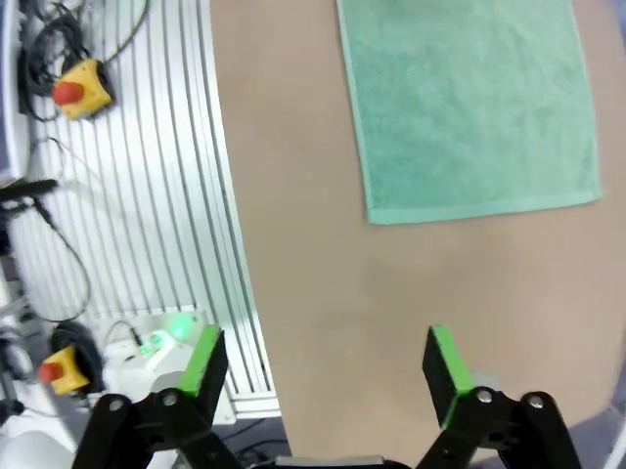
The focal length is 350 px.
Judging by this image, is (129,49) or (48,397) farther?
(48,397)

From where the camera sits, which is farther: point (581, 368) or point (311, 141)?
point (581, 368)

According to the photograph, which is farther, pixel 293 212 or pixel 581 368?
pixel 581 368

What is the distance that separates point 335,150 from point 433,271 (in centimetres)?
18.0

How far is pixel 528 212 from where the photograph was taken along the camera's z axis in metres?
0.386

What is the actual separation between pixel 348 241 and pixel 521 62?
315 mm

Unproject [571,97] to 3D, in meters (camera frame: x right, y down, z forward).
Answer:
(0.339, -0.192, 0.351)

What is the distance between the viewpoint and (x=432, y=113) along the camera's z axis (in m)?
0.363

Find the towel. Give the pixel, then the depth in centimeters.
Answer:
[469, 97], 35.7 centimeters

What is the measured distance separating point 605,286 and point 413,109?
1.319ft

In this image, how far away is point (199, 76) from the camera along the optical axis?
482 millimetres

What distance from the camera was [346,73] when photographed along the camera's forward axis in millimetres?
354

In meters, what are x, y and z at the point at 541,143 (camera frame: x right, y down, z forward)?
(0.282, -0.124, 0.366)

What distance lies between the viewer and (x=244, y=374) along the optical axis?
1.942 ft

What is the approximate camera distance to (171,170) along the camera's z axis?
0.514 m

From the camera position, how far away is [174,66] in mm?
478

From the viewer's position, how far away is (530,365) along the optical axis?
1.426 feet

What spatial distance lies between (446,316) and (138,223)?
48.4 centimetres
